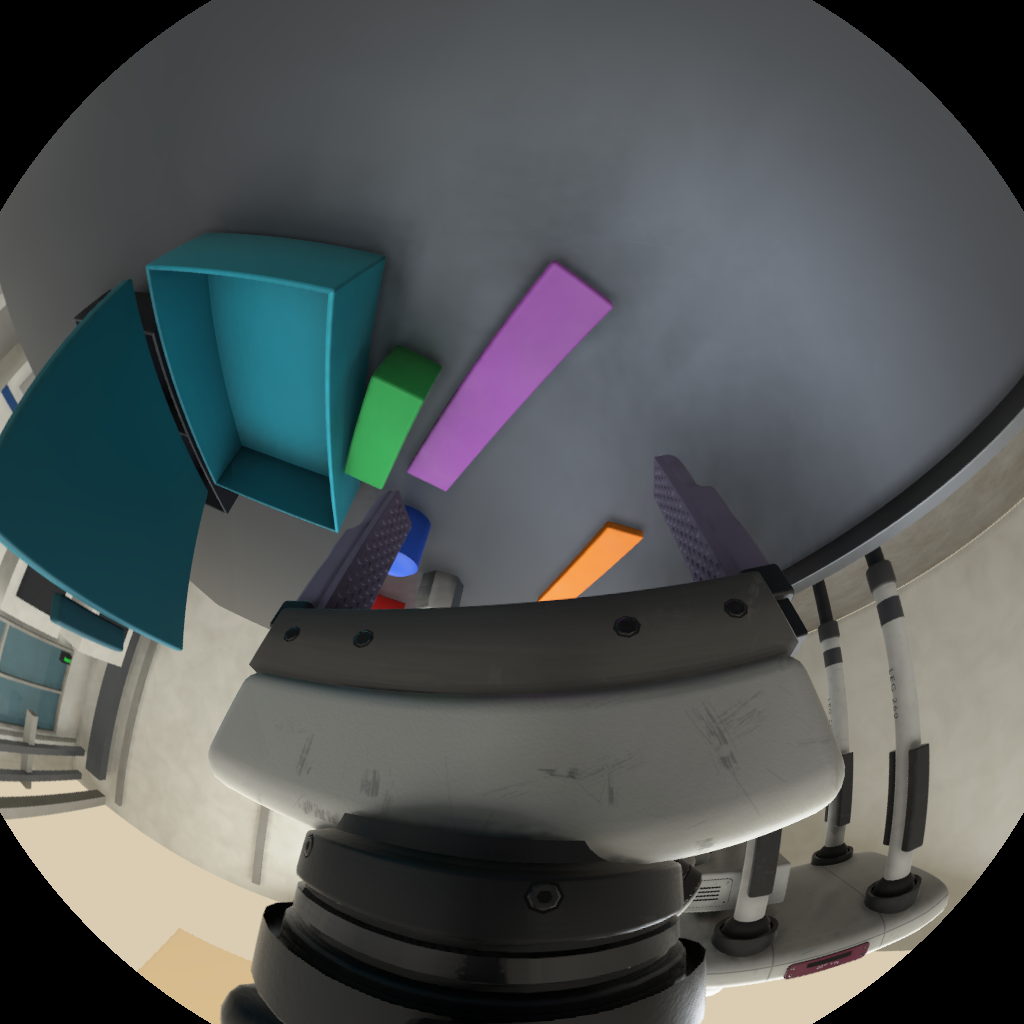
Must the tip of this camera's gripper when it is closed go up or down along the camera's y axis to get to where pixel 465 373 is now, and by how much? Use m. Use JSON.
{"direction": "up", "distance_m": 0.070}

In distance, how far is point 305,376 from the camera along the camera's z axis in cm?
19.6

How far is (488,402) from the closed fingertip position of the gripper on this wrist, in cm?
7.1

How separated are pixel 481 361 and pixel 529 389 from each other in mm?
30

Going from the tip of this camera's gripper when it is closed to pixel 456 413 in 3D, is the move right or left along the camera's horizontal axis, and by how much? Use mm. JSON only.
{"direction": "left", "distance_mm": 38}

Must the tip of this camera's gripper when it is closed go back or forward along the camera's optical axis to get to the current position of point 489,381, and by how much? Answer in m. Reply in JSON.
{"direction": "forward", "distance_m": 0.031}

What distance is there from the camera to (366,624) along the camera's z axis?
0.068 m

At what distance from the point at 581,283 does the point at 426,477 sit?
0.173 metres

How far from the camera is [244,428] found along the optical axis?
0.793 ft

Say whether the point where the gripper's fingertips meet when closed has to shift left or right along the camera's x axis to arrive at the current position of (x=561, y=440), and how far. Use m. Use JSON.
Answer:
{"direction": "right", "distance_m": 0.026}

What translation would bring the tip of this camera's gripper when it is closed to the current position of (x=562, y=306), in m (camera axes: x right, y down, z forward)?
(0.017, -0.085, -0.009)

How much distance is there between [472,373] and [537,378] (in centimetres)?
3.5

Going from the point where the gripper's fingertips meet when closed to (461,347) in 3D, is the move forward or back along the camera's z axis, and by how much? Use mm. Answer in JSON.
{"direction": "forward", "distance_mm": 24}

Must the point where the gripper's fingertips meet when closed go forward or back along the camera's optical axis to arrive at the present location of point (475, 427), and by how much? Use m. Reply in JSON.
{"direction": "forward", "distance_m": 0.060}

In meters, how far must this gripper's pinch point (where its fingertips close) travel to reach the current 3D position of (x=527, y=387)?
0.066

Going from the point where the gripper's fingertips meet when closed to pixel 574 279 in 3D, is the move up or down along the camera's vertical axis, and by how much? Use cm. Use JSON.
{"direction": "up", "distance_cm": 9.3}

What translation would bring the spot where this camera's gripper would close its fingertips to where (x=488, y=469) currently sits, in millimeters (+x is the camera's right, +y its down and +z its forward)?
(-22, -22, 101)

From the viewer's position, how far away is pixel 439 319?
164 mm

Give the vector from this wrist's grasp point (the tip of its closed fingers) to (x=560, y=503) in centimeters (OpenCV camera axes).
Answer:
(3.2, 0.2, 12.1)

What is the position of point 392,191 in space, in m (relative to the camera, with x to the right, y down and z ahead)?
(-0.053, -0.143, 0.108)
